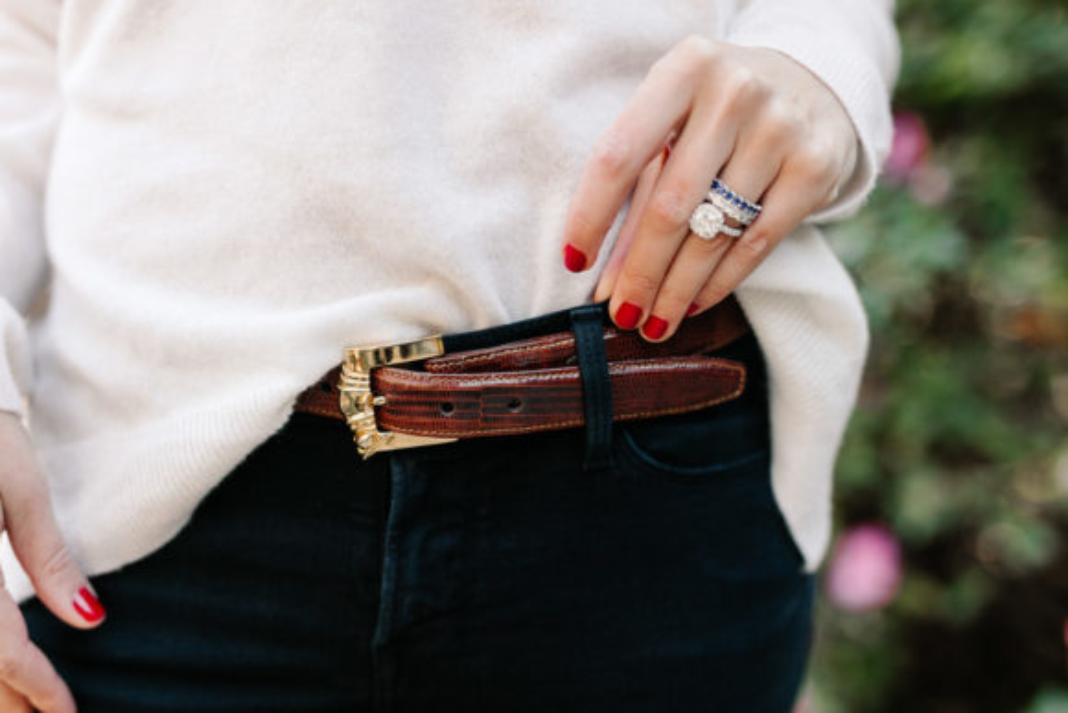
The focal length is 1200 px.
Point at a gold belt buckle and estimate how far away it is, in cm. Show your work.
Position in the image: (367, 400)
Endpoints: (365, 459), (389, 345)
Apparent size = √((389 - 365)² + (459 - 345)²) = 116 px
True size ≈ 4.4 cm
Depth = focal length · true size / apparent size = 1200 · 4.4 / 116 = 45.5 cm
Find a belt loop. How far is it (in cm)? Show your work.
Position in the image: (593, 384)
Endpoints: (588, 304), (599, 468)
Apparent size = √((599 - 588)² + (468 - 304)²) = 164 px
True size ≈ 6.2 cm
Depth = focal length · true size / apparent size = 1200 · 6.2 / 164 = 45.4 cm
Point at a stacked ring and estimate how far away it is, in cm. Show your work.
Position in the image: (720, 212)
Endpoints: (691, 223), (757, 203)
Apparent size = √((757 - 691)² + (223 - 203)²) = 69 px
True size ≈ 2.5 cm
Depth = focal length · true size / apparent size = 1200 · 2.5 / 69 = 43.5 cm
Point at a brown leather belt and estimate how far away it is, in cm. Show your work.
Position in the image: (523, 382)
Endpoints: (295, 408), (741, 363)
Apparent size = √((741 - 295)² + (408 - 363)²) = 448 px
True size ≈ 16.8 cm
Depth = focal length · true size / apparent size = 1200 · 16.8 / 448 = 45.0 cm
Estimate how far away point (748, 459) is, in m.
0.51
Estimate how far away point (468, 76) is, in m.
0.47
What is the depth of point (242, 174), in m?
0.47
